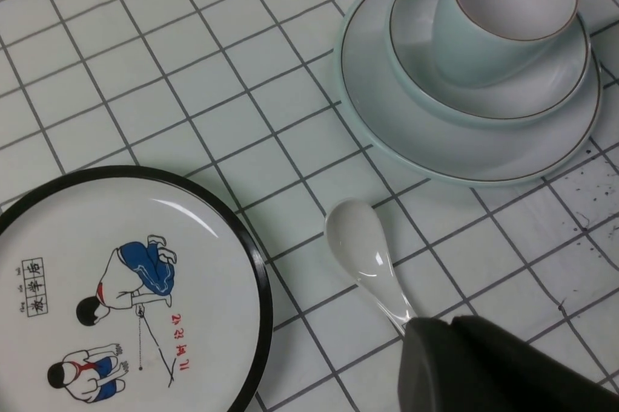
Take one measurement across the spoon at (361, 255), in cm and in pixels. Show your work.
Real span ≈ 7.4 cm
Edge pixels: (341, 201), (384, 313)
Span in the image = sqrt((384 - 341)^2 + (313 - 201)^2) = 120 px
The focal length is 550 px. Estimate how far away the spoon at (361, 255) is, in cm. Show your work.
Depth = focal length * real span / span in the image = 550 * 7.4 / 120 = 33.9 cm
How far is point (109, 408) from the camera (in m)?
0.319
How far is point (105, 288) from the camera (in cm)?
34.2
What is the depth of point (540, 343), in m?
0.336
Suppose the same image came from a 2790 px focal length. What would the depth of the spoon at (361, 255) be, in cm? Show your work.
Depth = focal length * real span / span in the image = 2790 * 7.4 / 120 = 172.1 cm
